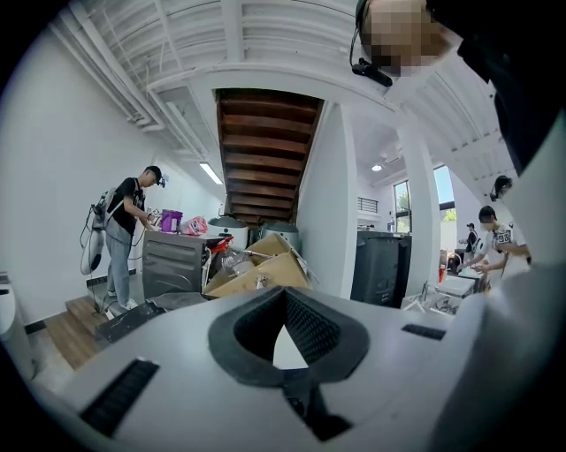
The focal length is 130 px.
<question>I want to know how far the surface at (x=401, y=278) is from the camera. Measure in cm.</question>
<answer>111.1 cm.</answer>
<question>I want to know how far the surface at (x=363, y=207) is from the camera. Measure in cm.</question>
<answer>About 550.1 cm.</answer>
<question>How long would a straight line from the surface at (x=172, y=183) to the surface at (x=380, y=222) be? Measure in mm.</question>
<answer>roughly 7381 mm</answer>
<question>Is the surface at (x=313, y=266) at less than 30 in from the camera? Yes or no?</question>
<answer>no</answer>
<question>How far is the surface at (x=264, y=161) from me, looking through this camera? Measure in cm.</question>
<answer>Its depth is about 183.5 cm.</answer>
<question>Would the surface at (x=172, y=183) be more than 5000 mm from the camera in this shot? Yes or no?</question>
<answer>no</answer>
